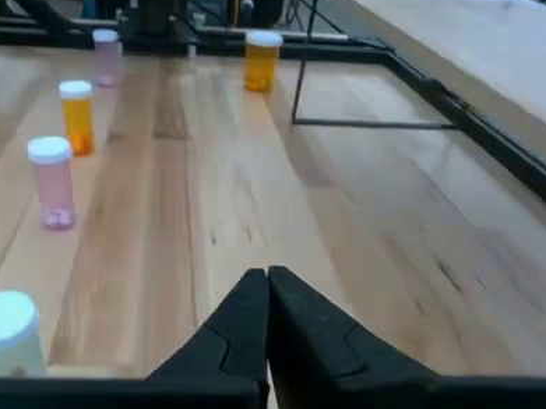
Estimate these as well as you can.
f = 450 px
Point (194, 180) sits 38.4 cm from the camera.
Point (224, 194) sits 37.4 cm from the camera.
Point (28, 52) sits 60.5 cm from the camera.
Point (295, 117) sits 51.9 cm from the camera.
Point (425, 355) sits 26.5 cm from the camera.
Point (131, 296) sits 26.5 cm from the camera.
